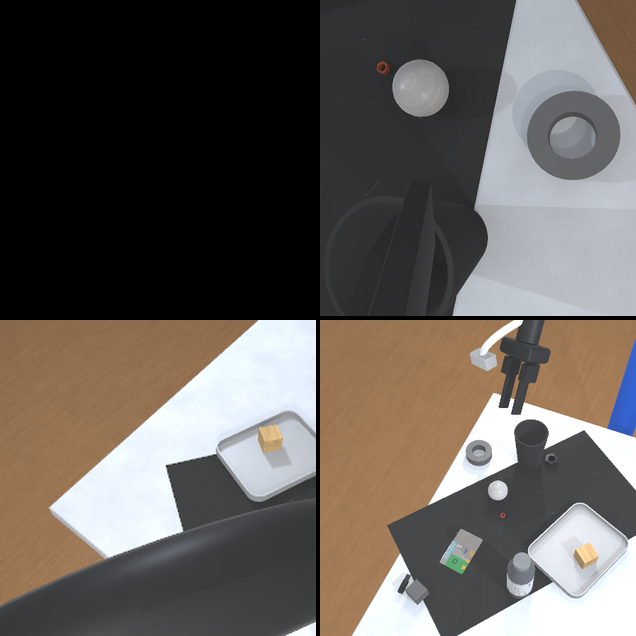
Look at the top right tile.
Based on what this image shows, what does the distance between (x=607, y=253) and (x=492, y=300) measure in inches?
3.60

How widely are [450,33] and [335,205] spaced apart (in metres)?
0.179

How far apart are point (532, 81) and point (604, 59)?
0.053 m

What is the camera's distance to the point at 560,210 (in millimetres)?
251

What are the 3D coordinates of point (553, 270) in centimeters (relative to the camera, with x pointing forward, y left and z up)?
(24.9, -5.4, -8.1)

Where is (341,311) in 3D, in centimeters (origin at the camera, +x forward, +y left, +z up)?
(17.5, 7.0, -7.8)

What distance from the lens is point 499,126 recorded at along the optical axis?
26.7 centimetres

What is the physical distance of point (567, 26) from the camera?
0.257 metres

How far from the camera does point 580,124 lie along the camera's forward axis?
0.250m

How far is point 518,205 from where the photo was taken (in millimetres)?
259

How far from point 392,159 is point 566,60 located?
16.0 cm

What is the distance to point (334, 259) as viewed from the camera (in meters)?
0.182

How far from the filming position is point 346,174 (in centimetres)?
30.2

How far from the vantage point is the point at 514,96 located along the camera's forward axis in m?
0.265

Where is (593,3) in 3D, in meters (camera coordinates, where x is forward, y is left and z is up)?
(0.965, -0.322, 0.432)

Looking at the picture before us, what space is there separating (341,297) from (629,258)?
18.4cm

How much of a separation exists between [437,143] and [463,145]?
2.2cm

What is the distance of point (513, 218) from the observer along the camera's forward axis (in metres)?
0.260
